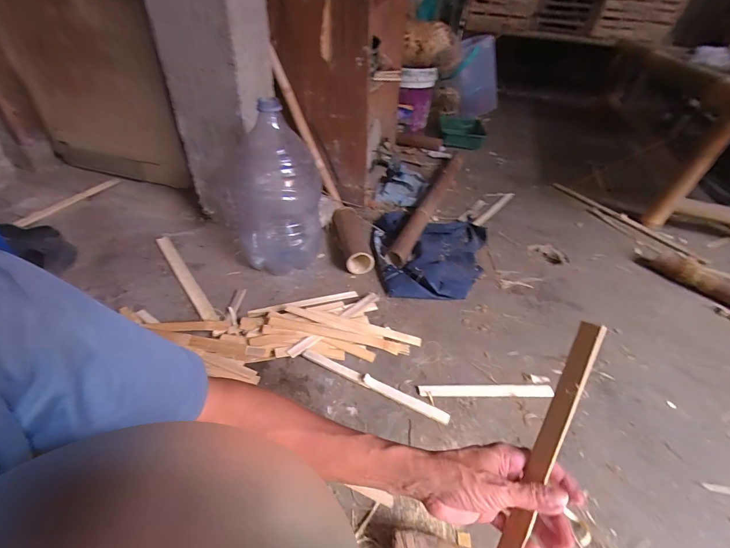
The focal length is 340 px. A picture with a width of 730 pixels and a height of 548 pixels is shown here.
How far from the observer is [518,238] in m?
1.30

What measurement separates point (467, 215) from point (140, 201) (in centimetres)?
132.5

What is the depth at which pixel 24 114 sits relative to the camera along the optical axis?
140.8 cm

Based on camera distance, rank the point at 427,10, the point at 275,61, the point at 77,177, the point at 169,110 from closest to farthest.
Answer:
the point at 169,110 < the point at 275,61 < the point at 77,177 < the point at 427,10

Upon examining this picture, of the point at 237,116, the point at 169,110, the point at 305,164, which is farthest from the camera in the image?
the point at 169,110

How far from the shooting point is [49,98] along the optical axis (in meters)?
1.36

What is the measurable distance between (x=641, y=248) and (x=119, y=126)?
6.561 ft

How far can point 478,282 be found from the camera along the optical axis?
106.9 cm

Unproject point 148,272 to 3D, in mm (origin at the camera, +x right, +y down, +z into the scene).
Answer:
(-663, -3, 1043)

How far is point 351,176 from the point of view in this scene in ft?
4.35

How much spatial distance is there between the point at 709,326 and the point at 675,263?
22.7 centimetres

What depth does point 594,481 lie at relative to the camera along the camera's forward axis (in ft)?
2.12

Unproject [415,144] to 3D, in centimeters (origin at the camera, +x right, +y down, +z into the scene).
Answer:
(28.3, -73.2, 197.6)

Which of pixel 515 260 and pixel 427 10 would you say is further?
pixel 427 10

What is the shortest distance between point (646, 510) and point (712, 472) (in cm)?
18.9

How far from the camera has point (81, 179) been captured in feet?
5.01

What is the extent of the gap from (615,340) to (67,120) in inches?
82.53

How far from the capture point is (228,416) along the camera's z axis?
349 mm

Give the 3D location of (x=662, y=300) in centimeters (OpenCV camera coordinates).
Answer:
(89.6, 8.1, 105.1)

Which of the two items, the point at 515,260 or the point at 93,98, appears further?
the point at 93,98

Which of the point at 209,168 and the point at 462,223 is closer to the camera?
the point at 209,168

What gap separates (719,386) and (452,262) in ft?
2.32

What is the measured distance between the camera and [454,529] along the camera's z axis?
567 millimetres
